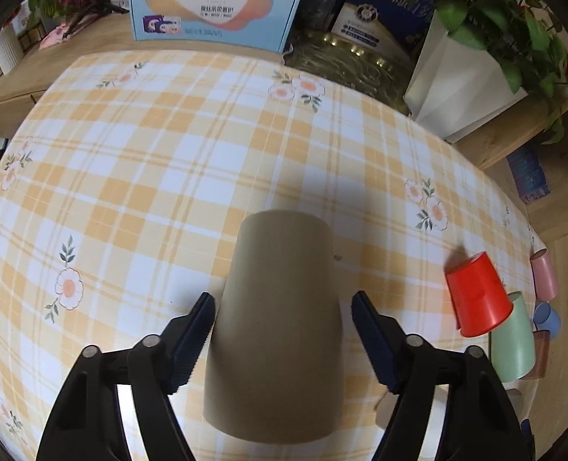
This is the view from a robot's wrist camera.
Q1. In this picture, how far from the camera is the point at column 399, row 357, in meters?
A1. 0.064 m.

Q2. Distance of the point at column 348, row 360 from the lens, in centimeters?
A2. 14.6 cm.

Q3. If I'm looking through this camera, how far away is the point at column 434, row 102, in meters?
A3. 0.244 m.

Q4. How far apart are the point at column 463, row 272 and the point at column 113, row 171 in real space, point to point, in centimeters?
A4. 30.9 cm.

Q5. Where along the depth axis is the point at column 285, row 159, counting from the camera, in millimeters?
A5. 183 mm.

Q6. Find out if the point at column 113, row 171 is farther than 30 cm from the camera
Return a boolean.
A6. False

